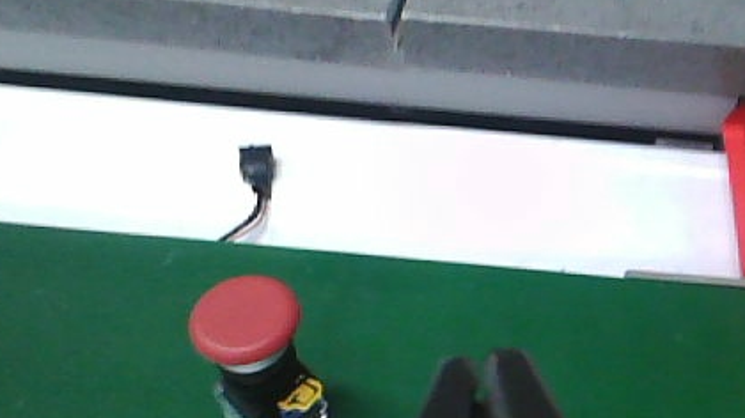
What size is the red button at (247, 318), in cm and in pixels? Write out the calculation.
Actual size ~ 3.8 cm
Edge pixels: (194, 345), (296, 294)
Size in the image = sqrt((296 - 194)**2 + (345 - 294)**2) = 114 px
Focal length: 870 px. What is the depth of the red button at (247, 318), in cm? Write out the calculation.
Depth = focal length * actual size / size in the image = 870 * 3.8 / 114 = 29.0 cm
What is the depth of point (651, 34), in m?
0.516
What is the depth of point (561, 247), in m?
0.520
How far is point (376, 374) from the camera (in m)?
0.378
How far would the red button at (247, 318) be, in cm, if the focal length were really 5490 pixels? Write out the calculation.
Depth = focal length * actual size / size in the image = 5490 * 3.8 / 114 = 183.0 cm
